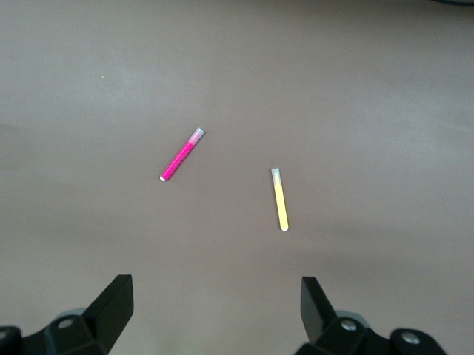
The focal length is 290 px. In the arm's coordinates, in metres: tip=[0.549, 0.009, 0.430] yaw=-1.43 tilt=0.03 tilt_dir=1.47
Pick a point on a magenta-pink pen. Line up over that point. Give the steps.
Magenta-pink pen: at (168, 171)
Going straight down, the gripper lands at: (238, 184)
Gap right in the image: about -0.141 m
Gap up in the image: about 0.029 m
Image right, in the arm's axes = (cos(yaw), sin(yaw)) = (cos(-1.43), sin(-1.43)) = (0.140, -0.990)
Image up, in the arm's axes = (-sin(yaw), cos(yaw)) = (0.990, 0.140)
Move = gap right * image right + gap up * image up = -0.141 * (0.140, -0.990) + 0.029 * (0.990, 0.140) = (0.009, 0.144) m
New position = tip + move = (0.549, 0.009) + (0.009, 0.144) = (0.558, 0.153) m
Distance to move = sqrt(0.009^2 + 0.144^2) = 0.144 m
Already lined up (within 0.02 m)? 0.144 >= 0.02, so no
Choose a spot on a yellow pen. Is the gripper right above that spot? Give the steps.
Yellow pen: at (275, 171)
Going straight down, the gripper lands at: (238, 184)
Gap right in the image: about 0.077 m
Gap up in the image: about 0.025 m
Image right, in the arm's axes = (cos(yaw), sin(yaw)) = (cos(-1.43), sin(-1.43)) = (0.140, -0.990)
Image up, in the arm's axes = (-sin(yaw), cos(yaw)) = (0.990, 0.140)
Move = gap right * image right + gap up * image up = 0.077 * (0.140, -0.990) + 0.025 * (0.990, 0.140) = (0.036, -0.073) m
New position = tip + move = (0.549, 0.009) + (0.036, -0.073) = (0.585, -0.064) m
Distance to move = sqrt(0.036^2 + (-0.073)^2) = 0.081 m
Lined up (within 0.02 m)? 0.081 >= 0.02, so no
